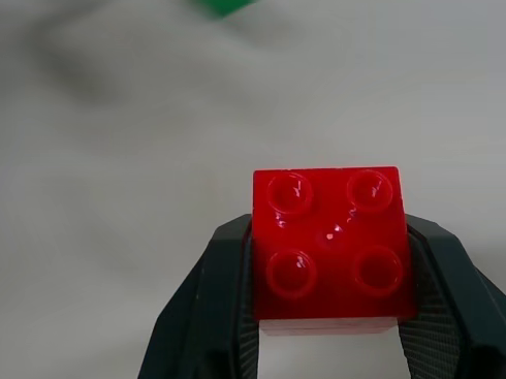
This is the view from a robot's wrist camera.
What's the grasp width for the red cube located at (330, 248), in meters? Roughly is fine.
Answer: 0.03 m.
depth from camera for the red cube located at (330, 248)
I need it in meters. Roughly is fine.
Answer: 0.08 m.
